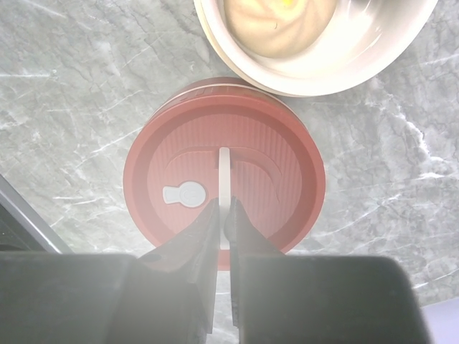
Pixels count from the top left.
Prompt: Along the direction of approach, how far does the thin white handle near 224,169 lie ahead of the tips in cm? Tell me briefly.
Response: Still 1.3 centimetres.

